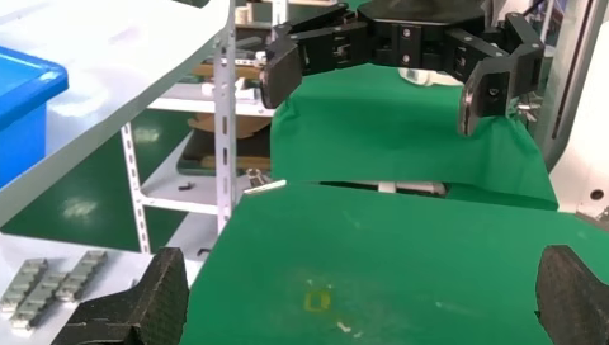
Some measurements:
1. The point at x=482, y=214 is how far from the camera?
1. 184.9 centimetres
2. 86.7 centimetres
2. 86.7 centimetres
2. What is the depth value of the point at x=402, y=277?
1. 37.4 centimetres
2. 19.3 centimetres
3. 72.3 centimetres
3. 72.3 centimetres
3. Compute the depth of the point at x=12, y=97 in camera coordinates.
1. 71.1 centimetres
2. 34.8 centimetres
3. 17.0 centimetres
2. 34.8 centimetres
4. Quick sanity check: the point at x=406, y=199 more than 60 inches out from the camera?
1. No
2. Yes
1. No
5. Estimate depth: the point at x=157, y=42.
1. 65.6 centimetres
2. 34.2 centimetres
1. 65.6 centimetres
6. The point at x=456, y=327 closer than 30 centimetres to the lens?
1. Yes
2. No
2. No
